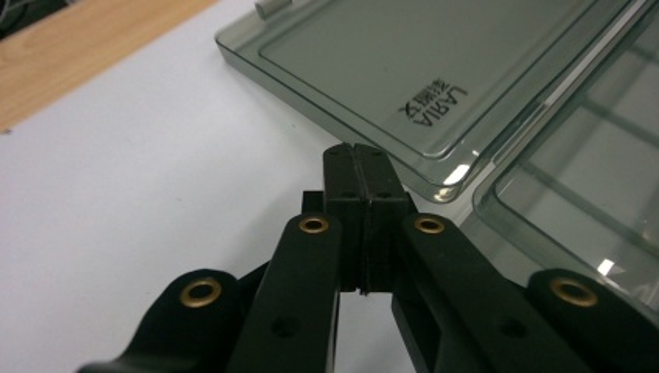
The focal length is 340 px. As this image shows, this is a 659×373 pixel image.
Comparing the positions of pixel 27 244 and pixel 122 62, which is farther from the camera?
pixel 122 62

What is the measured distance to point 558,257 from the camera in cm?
12.2

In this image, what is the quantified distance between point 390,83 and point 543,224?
0.292 ft

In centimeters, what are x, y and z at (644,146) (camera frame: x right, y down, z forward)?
(13.4, -1.7, 14.2)

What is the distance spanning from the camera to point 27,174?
0.477 feet

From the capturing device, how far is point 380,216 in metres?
0.086

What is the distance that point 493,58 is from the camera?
167mm

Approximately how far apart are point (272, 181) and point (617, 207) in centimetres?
13.7

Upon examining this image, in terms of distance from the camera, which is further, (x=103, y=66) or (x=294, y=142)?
(x=103, y=66)

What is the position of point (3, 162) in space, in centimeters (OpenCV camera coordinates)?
(-14.4, -1.1, 14.8)

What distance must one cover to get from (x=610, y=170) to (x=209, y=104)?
178 mm

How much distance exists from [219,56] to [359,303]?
0.460ft

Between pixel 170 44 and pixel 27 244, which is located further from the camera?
pixel 170 44

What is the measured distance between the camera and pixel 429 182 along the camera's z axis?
13.4 cm

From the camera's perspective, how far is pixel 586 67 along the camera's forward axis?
0.531 ft

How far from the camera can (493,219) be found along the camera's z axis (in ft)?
0.423

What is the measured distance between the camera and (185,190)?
0.460ft

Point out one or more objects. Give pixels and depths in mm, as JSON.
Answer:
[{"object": "tray", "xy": [575, 193], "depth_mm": 133}]
